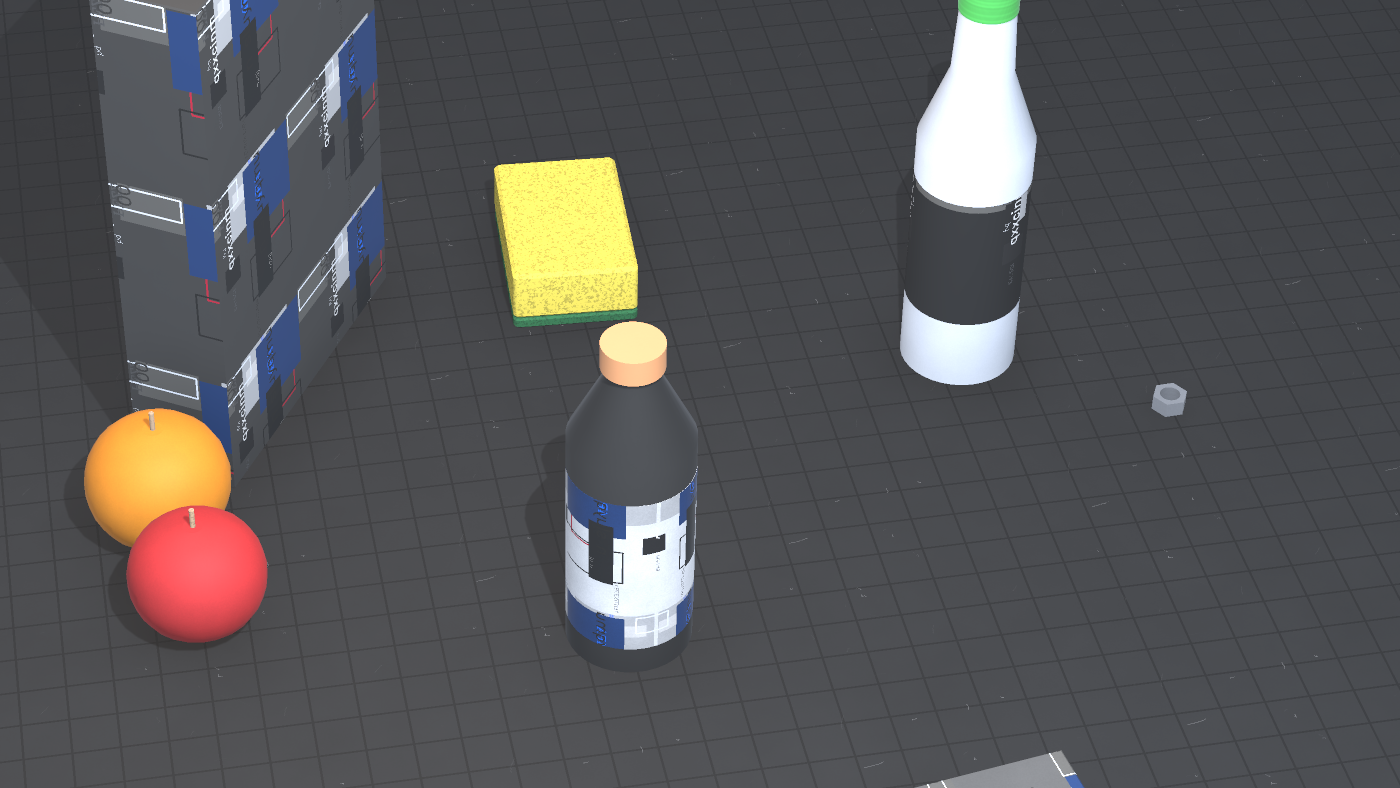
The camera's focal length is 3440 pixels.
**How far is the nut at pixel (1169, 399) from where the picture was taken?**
1.78 metres

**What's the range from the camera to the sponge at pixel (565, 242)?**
1.82 metres

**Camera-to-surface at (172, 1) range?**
1.54 metres

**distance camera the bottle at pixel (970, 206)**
1.72 metres

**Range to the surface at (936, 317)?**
1.77 metres

